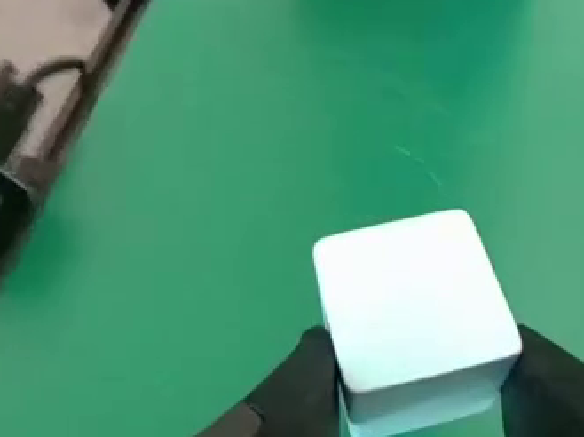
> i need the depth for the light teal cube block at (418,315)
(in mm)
94
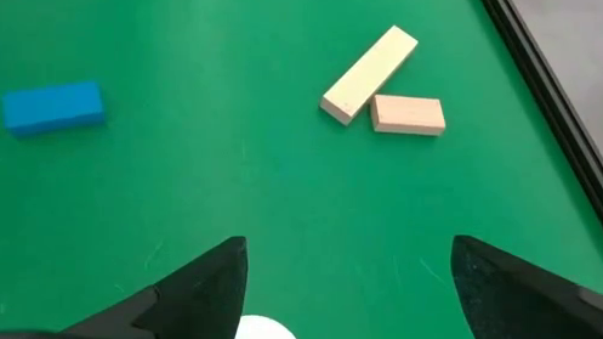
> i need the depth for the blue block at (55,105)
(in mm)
268
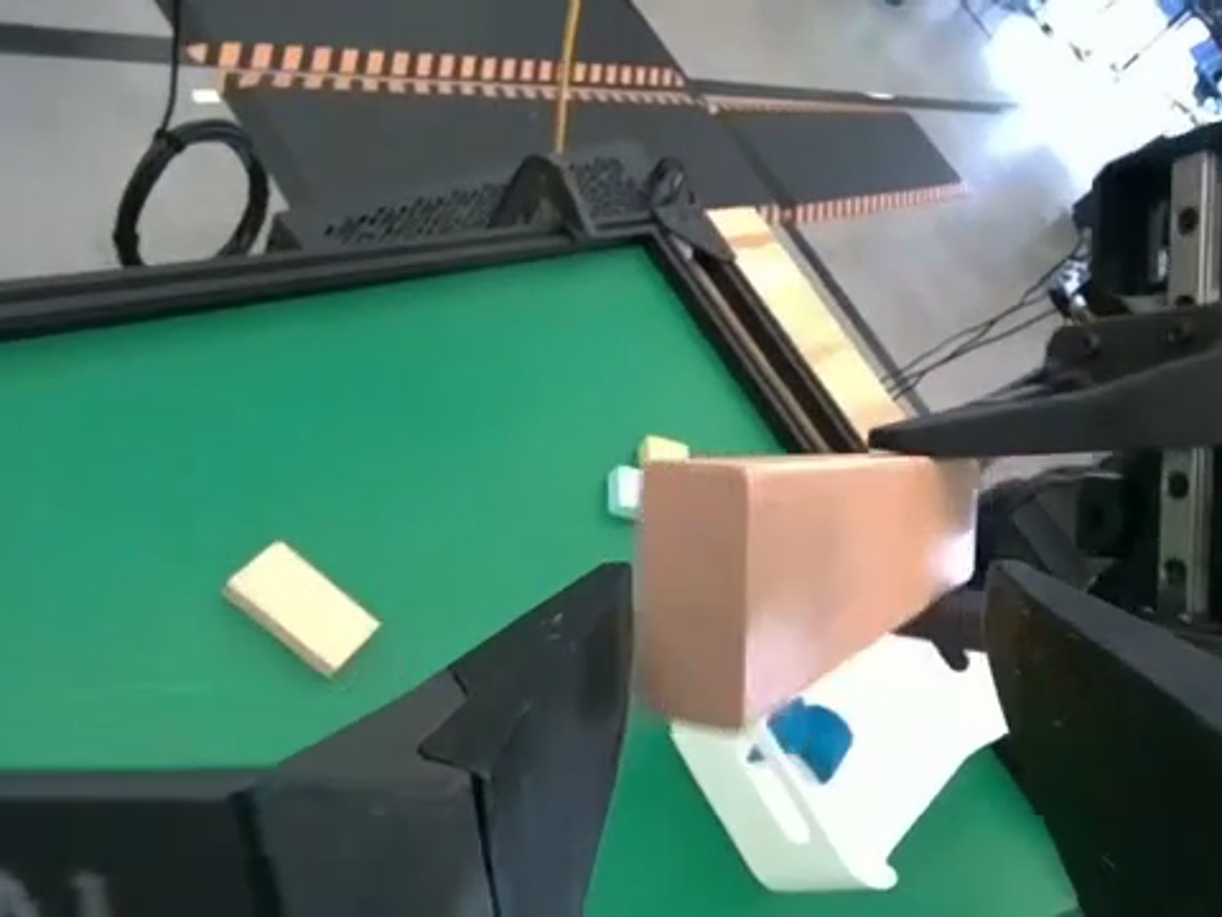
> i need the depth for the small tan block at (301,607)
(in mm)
366
